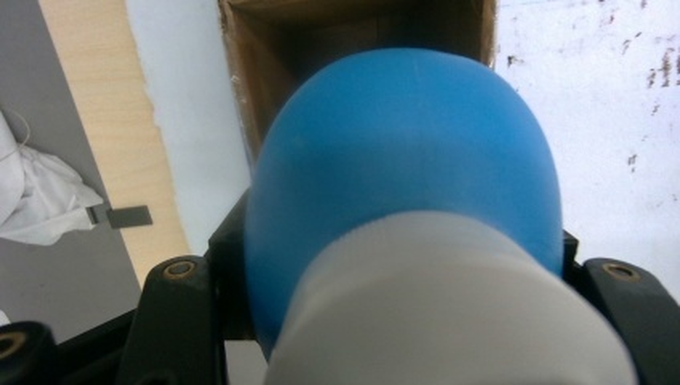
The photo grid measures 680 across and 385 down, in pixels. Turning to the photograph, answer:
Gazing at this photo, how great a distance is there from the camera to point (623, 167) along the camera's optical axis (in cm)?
30.7

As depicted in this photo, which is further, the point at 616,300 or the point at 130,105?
the point at 130,105

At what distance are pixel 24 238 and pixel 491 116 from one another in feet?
4.662

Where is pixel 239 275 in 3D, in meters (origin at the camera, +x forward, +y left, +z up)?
(0.093, 0.027, -0.022)

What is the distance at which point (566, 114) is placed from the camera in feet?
0.961

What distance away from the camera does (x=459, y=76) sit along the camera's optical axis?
85 mm

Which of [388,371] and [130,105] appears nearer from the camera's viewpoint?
[388,371]

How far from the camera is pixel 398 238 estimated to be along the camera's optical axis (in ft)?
0.220

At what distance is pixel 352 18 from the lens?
247 mm

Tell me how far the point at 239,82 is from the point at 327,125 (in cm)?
7.1

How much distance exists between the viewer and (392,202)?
0.246 feet

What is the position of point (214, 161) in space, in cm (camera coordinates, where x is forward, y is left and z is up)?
(32.4, 11.8, 3.0)

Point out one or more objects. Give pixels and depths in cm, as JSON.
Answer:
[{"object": "blue cardboard box", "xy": [265, 72], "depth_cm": 17.1}, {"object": "blue bottle", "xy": [401, 183], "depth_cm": 7.5}, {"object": "white table sheet", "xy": [595, 105], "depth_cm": 29.0}]

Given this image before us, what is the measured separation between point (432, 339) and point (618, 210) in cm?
36.4

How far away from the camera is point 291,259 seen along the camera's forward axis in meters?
0.082

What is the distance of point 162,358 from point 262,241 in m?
0.033

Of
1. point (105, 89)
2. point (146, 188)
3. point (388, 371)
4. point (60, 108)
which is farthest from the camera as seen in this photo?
point (60, 108)

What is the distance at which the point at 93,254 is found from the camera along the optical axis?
1.105 m
